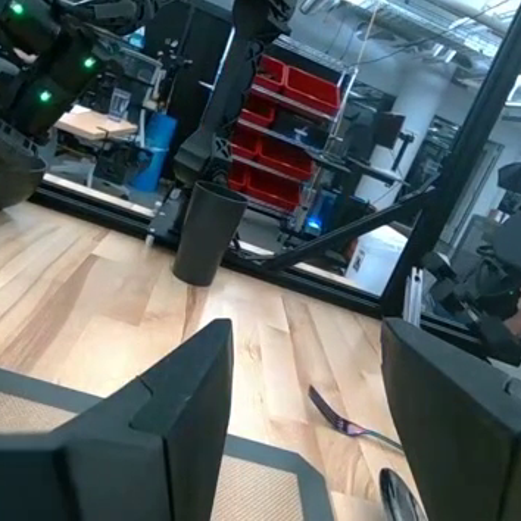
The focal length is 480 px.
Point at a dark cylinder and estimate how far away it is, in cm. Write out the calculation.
Location: (215, 203)
Opposite edges: (184, 226), (228, 244)
Size in the image = sqrt((228 - 184)^2 + (244 - 226)^2) = 48 px
Actual size: about 6.4 cm
Distance from the camera = focal length * actual size / size in the image = 480 * 6.4 / 48 = 64.0 cm
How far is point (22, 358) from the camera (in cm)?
38.3
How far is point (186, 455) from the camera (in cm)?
6.8
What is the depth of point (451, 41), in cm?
488.0
